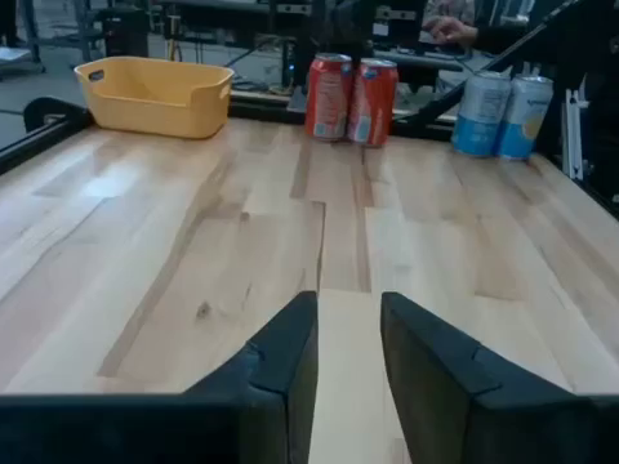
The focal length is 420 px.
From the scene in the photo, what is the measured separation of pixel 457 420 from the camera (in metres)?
0.063

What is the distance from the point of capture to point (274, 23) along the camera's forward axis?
1.784 ft

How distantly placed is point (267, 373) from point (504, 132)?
0.694 m

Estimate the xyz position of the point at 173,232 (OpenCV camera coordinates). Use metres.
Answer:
(-0.128, 0.001, 0.393)

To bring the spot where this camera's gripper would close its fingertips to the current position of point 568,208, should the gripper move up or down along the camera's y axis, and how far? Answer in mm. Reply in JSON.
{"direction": "up", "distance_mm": 51}

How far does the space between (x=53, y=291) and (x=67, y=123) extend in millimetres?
363

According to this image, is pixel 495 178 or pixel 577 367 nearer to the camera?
pixel 577 367

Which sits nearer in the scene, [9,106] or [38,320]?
[38,320]

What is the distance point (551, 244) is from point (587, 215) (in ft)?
0.389

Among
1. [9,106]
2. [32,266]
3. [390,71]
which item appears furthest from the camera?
[9,106]

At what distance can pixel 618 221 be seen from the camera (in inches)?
20.08

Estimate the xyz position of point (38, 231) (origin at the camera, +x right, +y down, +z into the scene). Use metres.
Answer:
(-0.244, -0.001, 0.374)

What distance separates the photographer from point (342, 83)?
2.050 feet

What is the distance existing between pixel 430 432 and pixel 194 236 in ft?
1.132

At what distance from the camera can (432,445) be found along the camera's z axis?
0.237ft

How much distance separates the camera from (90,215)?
0.406 m

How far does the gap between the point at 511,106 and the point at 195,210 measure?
1.653 ft

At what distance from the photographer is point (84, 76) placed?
0.590 metres

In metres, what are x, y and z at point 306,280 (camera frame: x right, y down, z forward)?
(-0.003, 0.041, 0.350)

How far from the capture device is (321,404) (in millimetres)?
248

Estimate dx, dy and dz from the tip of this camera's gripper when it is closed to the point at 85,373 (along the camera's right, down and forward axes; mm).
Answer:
(-147, 65, 142)

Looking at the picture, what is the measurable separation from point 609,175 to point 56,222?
836mm

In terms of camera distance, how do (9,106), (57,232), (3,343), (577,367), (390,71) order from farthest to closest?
(9,106) → (390,71) → (57,232) → (577,367) → (3,343)

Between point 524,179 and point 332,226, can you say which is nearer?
point 332,226

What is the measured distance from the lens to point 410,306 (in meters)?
0.095

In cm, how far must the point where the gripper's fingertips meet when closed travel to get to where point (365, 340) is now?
19.7

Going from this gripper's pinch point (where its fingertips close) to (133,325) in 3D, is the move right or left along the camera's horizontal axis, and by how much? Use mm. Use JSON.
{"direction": "left", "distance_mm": 133}
